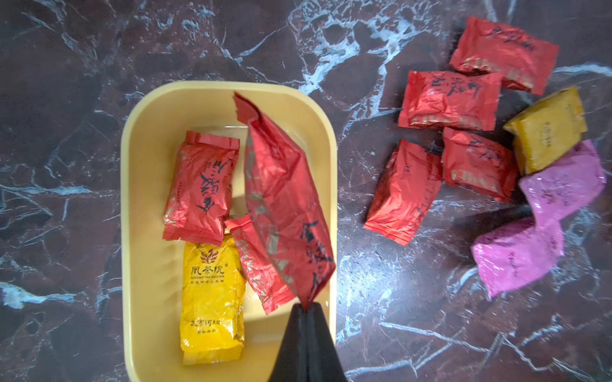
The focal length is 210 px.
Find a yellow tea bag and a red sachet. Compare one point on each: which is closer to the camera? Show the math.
Yellow tea bag: at (213, 280), depth ≈ 19.6 cm
Red sachet: at (411, 180), depth ≈ 22.3 cm
Comparison: 19.6 < 22.3
Answer: yellow tea bag
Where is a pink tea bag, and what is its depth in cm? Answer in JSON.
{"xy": [517, 252], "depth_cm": 22.0}
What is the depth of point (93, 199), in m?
0.22
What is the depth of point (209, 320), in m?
0.19
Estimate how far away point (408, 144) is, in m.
0.23
